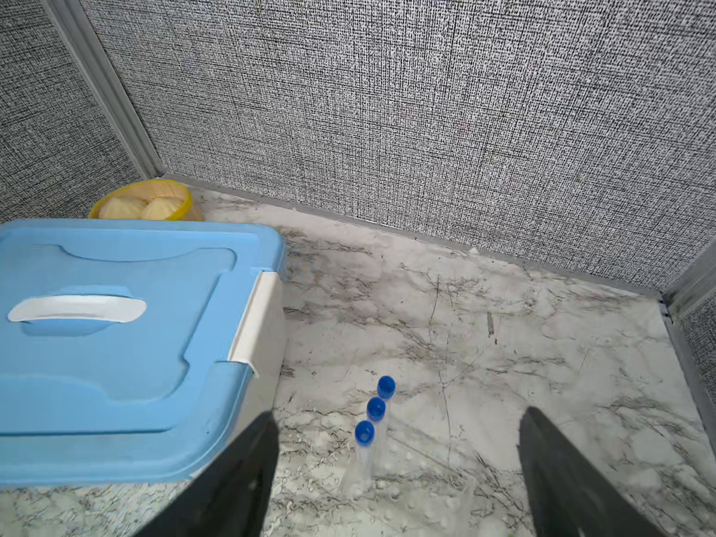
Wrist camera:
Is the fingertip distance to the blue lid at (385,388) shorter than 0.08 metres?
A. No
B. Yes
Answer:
A.
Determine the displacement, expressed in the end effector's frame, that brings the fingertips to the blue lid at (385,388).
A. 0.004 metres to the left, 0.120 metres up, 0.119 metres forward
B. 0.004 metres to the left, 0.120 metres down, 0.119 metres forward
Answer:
B.
